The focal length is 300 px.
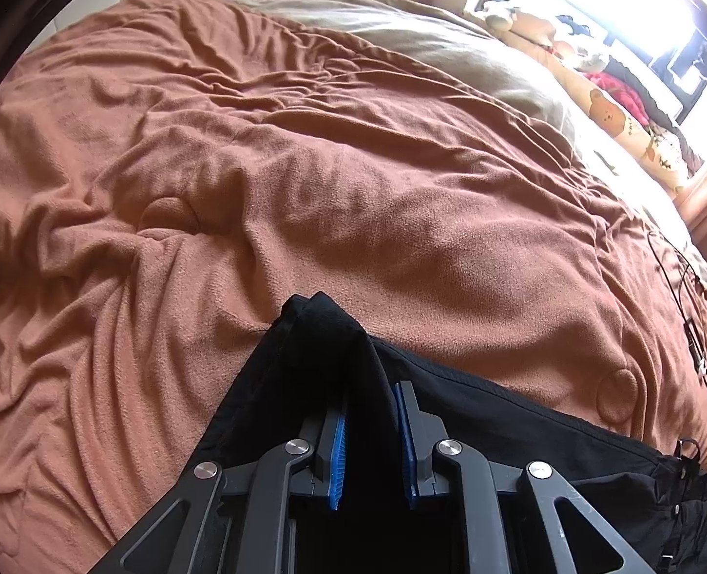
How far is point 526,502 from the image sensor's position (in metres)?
0.051

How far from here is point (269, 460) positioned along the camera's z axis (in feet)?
0.222

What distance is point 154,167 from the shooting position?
178 millimetres

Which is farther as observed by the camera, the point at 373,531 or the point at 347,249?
the point at 347,249

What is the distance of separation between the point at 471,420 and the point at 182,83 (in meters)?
0.405

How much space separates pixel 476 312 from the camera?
17.7cm

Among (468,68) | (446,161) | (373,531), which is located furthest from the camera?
(468,68)

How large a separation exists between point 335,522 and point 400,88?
45.2 centimetres

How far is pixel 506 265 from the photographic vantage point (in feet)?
0.622

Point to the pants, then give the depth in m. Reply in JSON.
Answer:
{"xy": [513, 412], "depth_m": 0.144}

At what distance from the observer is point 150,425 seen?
118 millimetres

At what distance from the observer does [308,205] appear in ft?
0.611

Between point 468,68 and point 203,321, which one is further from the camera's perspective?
point 468,68

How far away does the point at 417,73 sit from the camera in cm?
35.6

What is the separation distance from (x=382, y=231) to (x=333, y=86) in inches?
10.34

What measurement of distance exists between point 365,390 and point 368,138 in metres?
0.222

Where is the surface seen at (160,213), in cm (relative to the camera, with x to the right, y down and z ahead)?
(-13.5, -5.4, 17.5)

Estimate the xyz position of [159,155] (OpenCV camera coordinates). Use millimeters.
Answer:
(-152, -106, 183)
